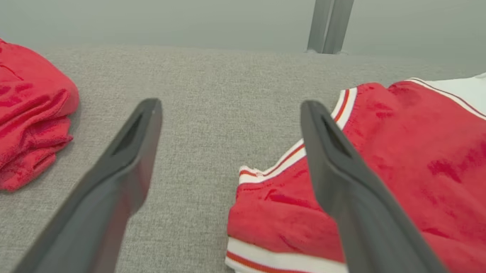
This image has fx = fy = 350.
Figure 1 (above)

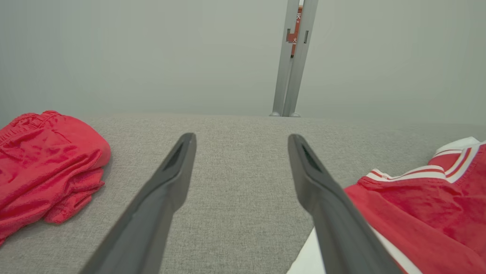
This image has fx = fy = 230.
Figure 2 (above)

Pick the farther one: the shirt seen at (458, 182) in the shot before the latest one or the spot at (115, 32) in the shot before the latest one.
The spot at (115, 32) in the shot before the latest one

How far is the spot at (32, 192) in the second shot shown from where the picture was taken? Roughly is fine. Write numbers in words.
Twenty centimetres

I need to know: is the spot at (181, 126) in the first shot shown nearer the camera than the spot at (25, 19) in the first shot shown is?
Yes

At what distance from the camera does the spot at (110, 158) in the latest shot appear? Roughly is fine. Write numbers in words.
Thirty centimetres

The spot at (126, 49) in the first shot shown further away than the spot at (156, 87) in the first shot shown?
Yes

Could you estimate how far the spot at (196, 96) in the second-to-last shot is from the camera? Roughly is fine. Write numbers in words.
Thirty-three centimetres

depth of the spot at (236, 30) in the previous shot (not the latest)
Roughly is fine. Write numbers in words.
Seventy-one centimetres

